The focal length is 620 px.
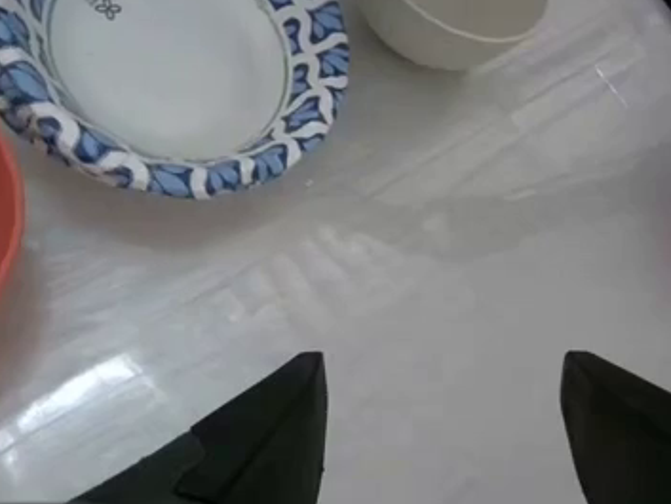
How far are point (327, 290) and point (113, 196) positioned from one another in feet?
0.428

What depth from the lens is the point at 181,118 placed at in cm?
36.0

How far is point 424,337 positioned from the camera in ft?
1.239

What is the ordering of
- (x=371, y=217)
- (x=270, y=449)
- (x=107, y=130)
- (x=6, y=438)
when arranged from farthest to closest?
(x=371, y=217) → (x=107, y=130) → (x=6, y=438) → (x=270, y=449)

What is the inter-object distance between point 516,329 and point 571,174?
156mm

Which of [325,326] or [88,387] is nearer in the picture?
[88,387]

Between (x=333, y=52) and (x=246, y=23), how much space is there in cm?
5.5

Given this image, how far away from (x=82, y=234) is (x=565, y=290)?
31.6 cm

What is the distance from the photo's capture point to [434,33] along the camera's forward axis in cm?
39.5

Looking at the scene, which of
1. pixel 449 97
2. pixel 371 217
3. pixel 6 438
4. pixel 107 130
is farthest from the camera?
pixel 449 97

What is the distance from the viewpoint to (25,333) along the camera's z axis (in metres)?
0.308

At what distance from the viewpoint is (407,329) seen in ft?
1.234

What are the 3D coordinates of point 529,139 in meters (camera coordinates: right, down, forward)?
(0.155, -0.089, 0.482)

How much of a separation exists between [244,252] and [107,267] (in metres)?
0.073

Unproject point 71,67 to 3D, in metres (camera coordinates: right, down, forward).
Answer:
(-0.138, -0.096, 0.338)

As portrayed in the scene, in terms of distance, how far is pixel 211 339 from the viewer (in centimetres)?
33.6

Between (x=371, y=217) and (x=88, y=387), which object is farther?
(x=371, y=217)

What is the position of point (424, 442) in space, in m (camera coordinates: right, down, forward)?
(0.052, 0.110, 0.349)

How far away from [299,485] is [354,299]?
289mm

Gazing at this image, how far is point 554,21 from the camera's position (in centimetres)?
55.9

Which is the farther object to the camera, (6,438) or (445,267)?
(445,267)

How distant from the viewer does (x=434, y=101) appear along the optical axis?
463 millimetres

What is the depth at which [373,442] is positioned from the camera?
1.114 ft
